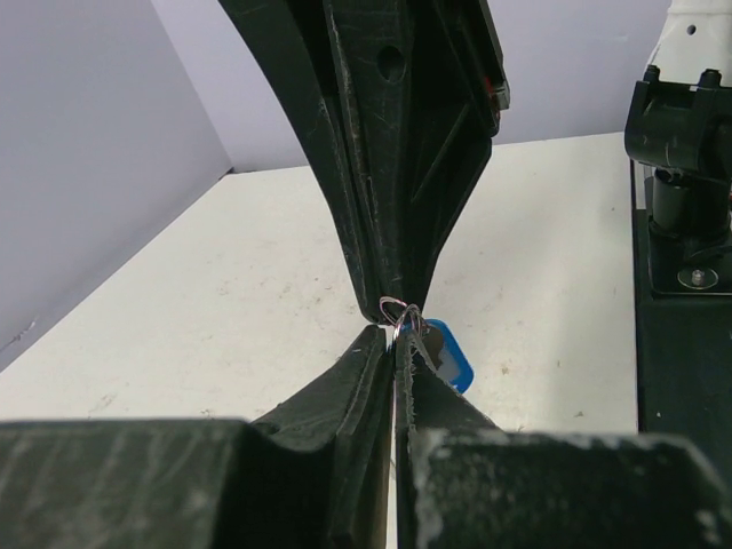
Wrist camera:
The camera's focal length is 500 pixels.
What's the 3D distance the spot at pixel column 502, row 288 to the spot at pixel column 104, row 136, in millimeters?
Roughly 667 millimeters.

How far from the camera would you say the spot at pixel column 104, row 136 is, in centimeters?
Close to 80.0 centimeters.

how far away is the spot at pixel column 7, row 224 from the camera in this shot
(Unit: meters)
Close to 0.685 meters.

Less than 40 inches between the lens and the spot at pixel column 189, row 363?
yes

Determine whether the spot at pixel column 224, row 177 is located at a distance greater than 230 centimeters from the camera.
no

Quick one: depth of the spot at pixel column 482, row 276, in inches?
Roughly 19.6 inches from the viewpoint.

